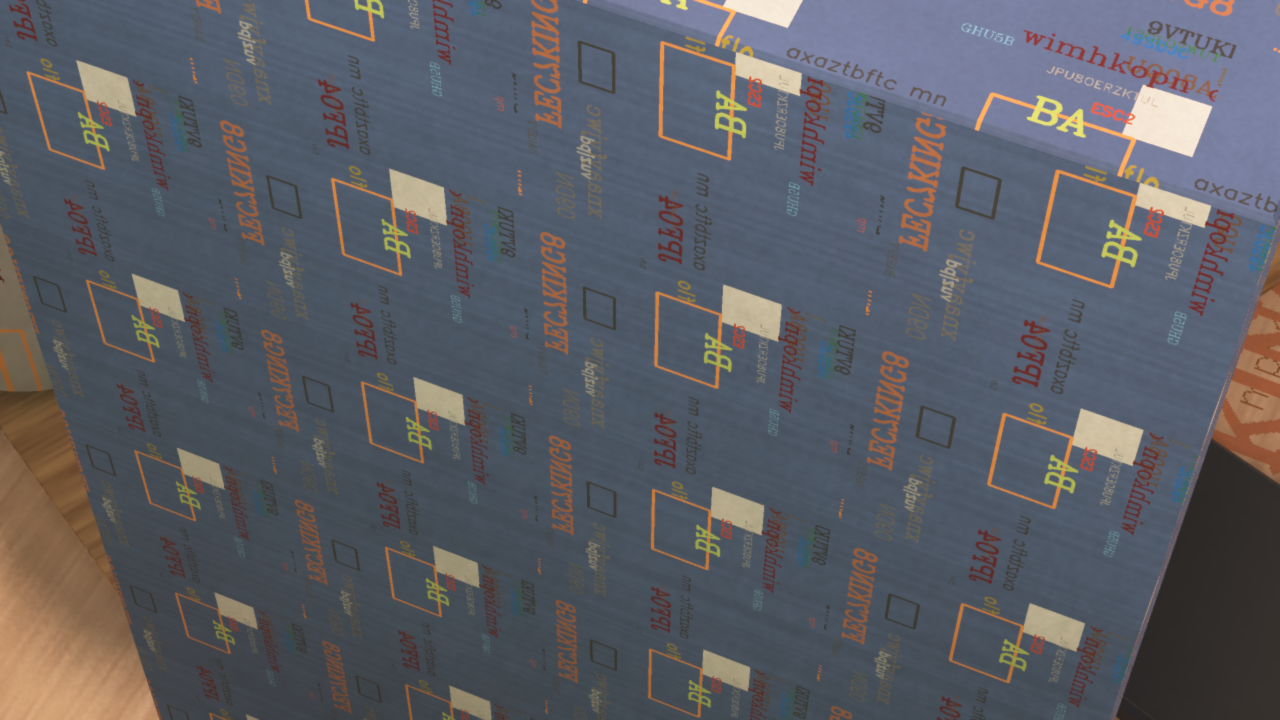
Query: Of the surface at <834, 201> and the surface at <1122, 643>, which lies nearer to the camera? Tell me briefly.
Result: That's the surface at <834, 201>.
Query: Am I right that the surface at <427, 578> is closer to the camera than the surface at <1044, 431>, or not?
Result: nope
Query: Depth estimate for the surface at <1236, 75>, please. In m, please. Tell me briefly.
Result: Somewhere near 0.299 meters.
